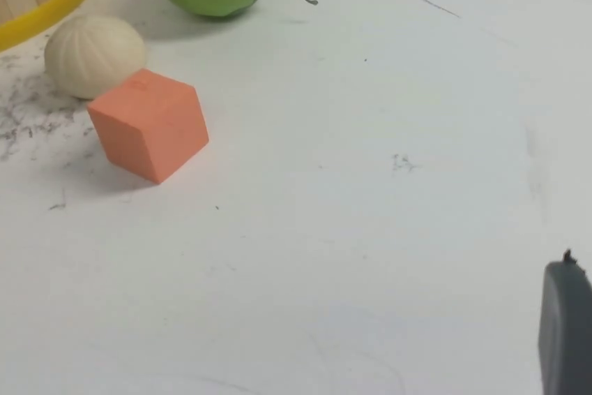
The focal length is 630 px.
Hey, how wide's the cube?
5.3 cm.

